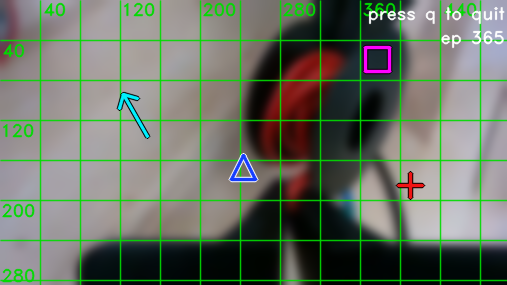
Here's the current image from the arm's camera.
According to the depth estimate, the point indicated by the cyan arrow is 134 millimetres from the camera.
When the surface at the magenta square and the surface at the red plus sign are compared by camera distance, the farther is the surface at the red plus sign.
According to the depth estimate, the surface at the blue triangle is 140 millimetres from the camera.
